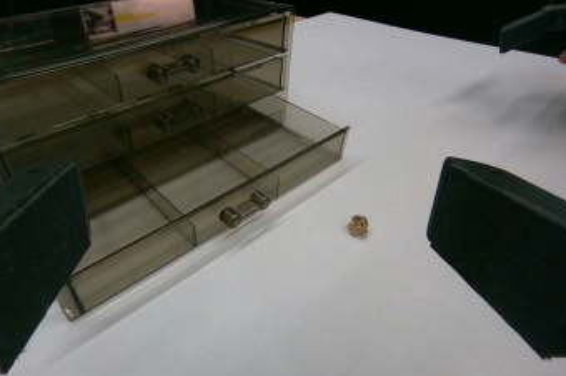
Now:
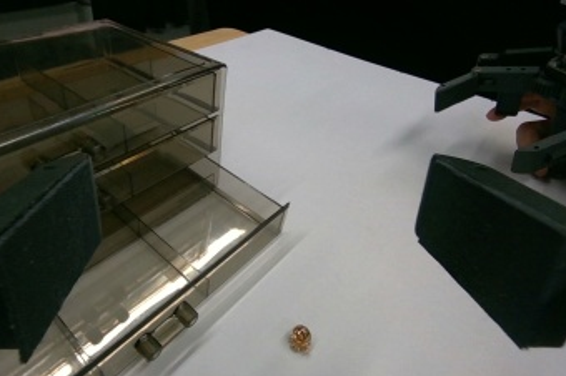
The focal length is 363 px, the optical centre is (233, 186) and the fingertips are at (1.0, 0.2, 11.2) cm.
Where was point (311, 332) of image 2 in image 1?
[369, 222]
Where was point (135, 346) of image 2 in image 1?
[220, 217]
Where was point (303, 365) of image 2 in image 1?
[361, 246]
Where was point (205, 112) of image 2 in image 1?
[274, 51]
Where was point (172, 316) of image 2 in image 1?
[248, 200]
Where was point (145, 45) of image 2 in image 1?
[223, 1]
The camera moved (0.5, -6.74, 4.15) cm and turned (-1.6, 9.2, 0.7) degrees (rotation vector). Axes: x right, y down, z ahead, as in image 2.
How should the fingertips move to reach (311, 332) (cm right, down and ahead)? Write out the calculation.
Match in image 1: (369, 222)
Lens distortion: small
Corrected for the turn = (369, 222) rotated by (1.6, -9.2, -0.7) degrees = (306, 209)
Disparity in y = 209 - 332 = -123 px
Pixels from centre = 209 - 186 = 23 px
Depth = (focal length * move down - pixels from centre * move ahead) / disparity = (363 * (-6.74) - 23 * 4.15) / (-123) = (-2446.62 - 95.45) / (-123) = -2542.07 / (-123) = 20.7 cm
Right of the camera = (x - centre x) * depth / focal length = (311 - 233) * 20.7 / 363 = 4.4 cm
Down from the camera = (y - centre y) * depth / focal length = (332 - 186) * 20.7 / 363 = 8.3 cm
Offset = (right, down, depth) - fingertips = (4.4, 8.3, 20.7) - (1.0, 0.2, 11.2) = (3.4, 8.1, 9.5) cm
Between the fingers? no
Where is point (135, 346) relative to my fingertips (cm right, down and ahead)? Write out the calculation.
Match in image 1: (220, 217)
Lens distortion: small
Corrected for the turn = (220, 217) rotated by (1.6, -9.2, -0.7) degrees = (161, 208)
Disparity in y = 208 - 346 = -138 px
Pixels from centre = 208 - 186 = 22 px
Depth = (focal length * move down - pixels from centre * move ahead) / disparity = (363 * (-6.74) - 22 * 4.15) / (-138) = (-2446.62 - 91.3) / (-138) = -2537.92 / (-138) = 18.4 cm
Right of the camera = (x - centre x) * depth / focal length = (135 - 233) * 18.4 / 363 = -5.0 cm
Down from the camera = (y - centre y) * depth / focal length = (346 - 186) * 18.4 / 363 = 8.1 cm
Offset = (right, down, depth) - fingertips = (-5.0, 8.1, 18.4) - (1.0, 0.2, 11.2) = (-6.0, 7.9, 7.2) cm
Between the fingers? no
